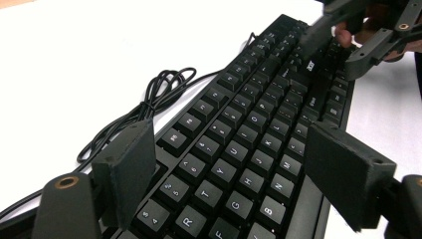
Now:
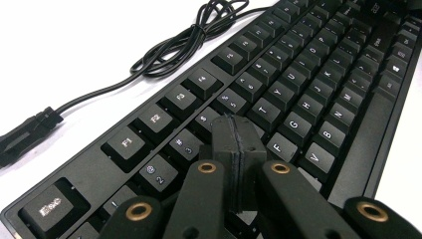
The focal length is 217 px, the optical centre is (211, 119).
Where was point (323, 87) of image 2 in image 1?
[264, 158]
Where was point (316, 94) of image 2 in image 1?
[258, 166]
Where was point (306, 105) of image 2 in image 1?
[247, 181]
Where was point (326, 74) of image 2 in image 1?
[267, 143]
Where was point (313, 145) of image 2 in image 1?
[254, 226]
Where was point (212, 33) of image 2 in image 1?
[163, 106]
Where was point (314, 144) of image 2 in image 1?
[255, 225]
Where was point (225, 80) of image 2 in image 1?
[169, 163]
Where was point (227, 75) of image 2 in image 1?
[172, 157]
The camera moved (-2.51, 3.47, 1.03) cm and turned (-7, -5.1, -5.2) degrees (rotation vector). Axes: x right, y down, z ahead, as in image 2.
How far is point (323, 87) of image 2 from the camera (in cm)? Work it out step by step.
Match in image 1: (264, 158)
Lens distortion: small
With the camera's turn undone = (264, 158) rotated by (7, 5.1, 5.2) degrees = (281, 137)
Disparity in y = 137 − 87 = 50 px
Pixels from centre = 137 − 119 = 18 px
Depth = (focal length × move down − pixels from centre × move ahead) / disparity = (217 × 3.47 − 18 × 1.03) / 50 = (752.99 − 18.54) / 50 = 734.45 / 50 = 14.7 cm
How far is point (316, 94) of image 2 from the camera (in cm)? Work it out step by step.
Match in image 1: (258, 166)
Lens distortion: small
With the camera's turn undone = (258, 166) rotated by (7, 5.1, 5.2) degrees = (274, 145)
Disparity in y = 145 − 94 = 51 px
Pixels from centre = 145 − 119 = 26 px
Depth = (focal length × move down − pixels from centre × move ahead) / disparity = (217 × 3.47 − 26 × 1.03) / 51 = (752.99 − 26.78) / 51 = 726.21 / 51 = 14.2 cm
